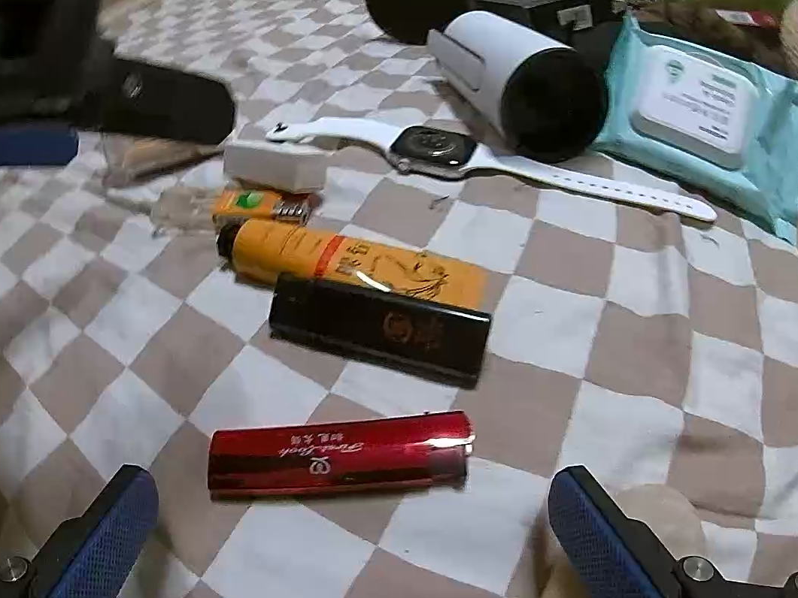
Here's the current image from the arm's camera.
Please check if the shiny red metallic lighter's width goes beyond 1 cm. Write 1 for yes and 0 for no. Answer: 1
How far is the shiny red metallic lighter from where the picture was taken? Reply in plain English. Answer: Roughly 13.0 cm.
